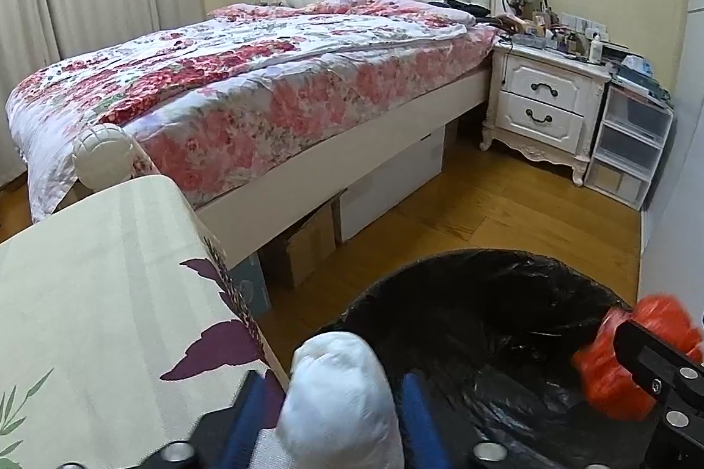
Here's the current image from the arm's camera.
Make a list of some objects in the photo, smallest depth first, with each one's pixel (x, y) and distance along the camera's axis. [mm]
- cardboard box: [247, 276], 884 mm
- cardboard box: [291, 257], 973 mm
- white storage box: [371, 197], 1182 mm
- white storage box: [629, 189], 1288 mm
- white nightstand: [544, 105], 1317 mm

